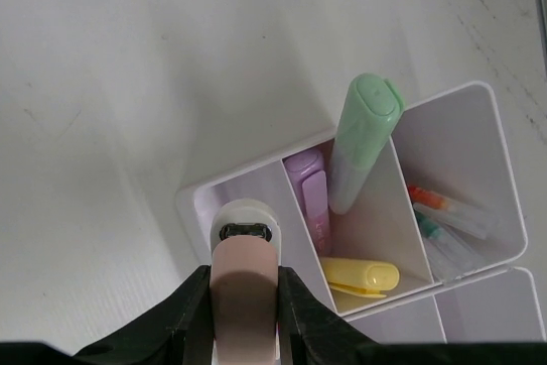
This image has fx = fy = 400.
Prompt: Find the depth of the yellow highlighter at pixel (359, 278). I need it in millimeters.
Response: About 192 millimeters

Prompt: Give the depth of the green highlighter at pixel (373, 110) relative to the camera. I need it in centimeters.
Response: About 14.4 centimeters

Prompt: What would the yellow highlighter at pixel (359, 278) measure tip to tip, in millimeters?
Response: About 39 millimeters

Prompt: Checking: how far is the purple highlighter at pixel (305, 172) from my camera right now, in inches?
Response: About 8.1 inches

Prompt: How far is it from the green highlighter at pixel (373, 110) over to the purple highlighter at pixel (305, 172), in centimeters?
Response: About 6.5 centimeters

